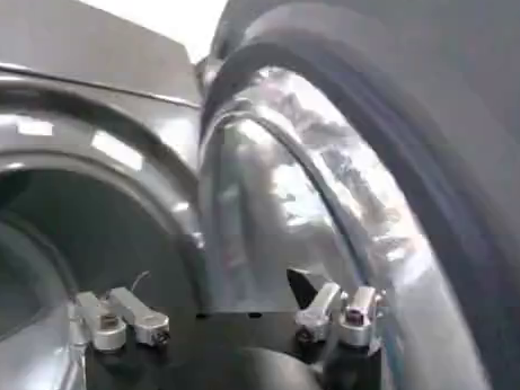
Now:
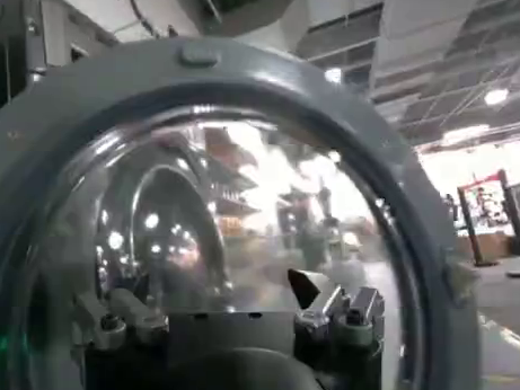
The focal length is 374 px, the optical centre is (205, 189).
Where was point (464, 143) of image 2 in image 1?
out of view
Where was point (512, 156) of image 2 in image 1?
out of view
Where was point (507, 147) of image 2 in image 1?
out of view
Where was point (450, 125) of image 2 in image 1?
out of view
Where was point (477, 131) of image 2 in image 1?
out of view
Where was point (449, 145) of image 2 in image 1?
out of view
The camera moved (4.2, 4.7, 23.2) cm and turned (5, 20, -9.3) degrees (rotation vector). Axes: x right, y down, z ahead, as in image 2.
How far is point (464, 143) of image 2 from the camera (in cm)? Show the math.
In image 1: out of view, so can't triangulate
Depth by eye ≈ 545.7 cm
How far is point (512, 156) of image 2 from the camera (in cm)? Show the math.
In image 1: out of view, so can't triangulate
Depth by eye ≈ 515.8 cm
